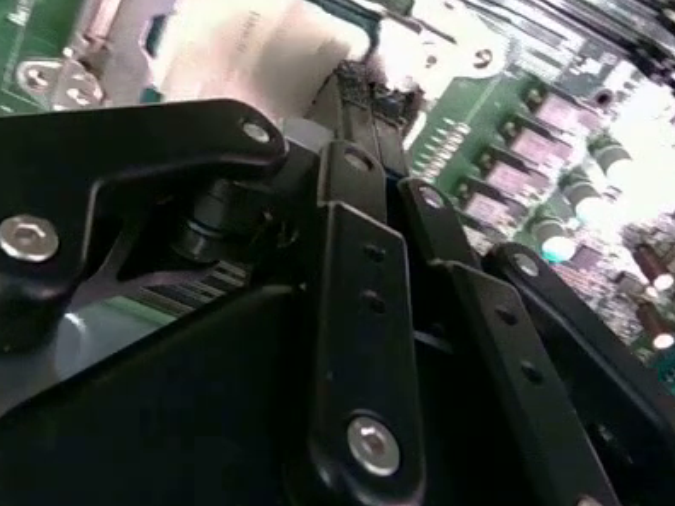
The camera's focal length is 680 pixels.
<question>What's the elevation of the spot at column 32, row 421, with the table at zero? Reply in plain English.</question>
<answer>Its height is 0.11 m.</answer>
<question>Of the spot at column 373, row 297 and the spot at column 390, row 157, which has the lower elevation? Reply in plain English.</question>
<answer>It's the spot at column 390, row 157.</answer>
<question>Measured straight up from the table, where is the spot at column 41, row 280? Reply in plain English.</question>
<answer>It's 0.09 m up.</answer>
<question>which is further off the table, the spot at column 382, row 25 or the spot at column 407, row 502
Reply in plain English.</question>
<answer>The spot at column 407, row 502 is higher.</answer>
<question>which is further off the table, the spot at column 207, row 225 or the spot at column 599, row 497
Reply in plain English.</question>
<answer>The spot at column 599, row 497 is higher.</answer>
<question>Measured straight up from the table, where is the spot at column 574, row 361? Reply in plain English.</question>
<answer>Its height is 0.07 m.</answer>
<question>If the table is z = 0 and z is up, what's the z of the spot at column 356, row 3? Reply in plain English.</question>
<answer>Its height is 0.00 m.</answer>
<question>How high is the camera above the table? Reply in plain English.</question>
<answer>It's 0.15 m up.</answer>
